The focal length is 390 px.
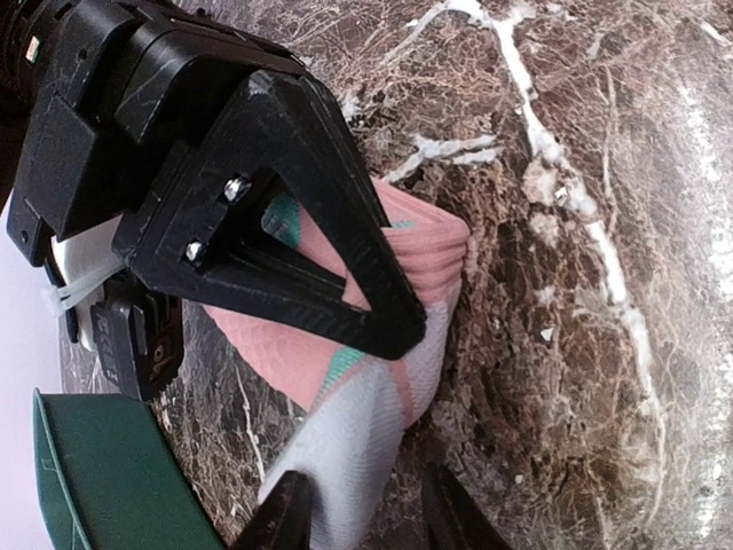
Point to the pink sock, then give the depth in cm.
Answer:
(418, 246), 10.1 cm

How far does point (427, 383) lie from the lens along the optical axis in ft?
0.372

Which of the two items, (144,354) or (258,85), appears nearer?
(258,85)

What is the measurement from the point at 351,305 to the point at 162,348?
0.086m

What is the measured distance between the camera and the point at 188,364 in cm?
21.7

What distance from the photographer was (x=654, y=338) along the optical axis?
0.283ft

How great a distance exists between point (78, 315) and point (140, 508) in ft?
0.442

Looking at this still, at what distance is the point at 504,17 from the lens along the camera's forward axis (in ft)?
0.373

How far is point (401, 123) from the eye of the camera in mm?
138

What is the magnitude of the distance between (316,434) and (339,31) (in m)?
0.168

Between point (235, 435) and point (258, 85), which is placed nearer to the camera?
point (258, 85)

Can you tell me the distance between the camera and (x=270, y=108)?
7.4 centimetres

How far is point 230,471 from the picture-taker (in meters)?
0.191

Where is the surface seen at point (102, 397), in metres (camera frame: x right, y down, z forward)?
(-0.174, 0.082, 0.221)

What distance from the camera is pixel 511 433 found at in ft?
0.358

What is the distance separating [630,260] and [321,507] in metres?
0.107

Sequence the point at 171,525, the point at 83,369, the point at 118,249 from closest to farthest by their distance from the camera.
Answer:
the point at 118,249, the point at 171,525, the point at 83,369

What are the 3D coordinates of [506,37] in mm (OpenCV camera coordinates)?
(53, -84, 114)
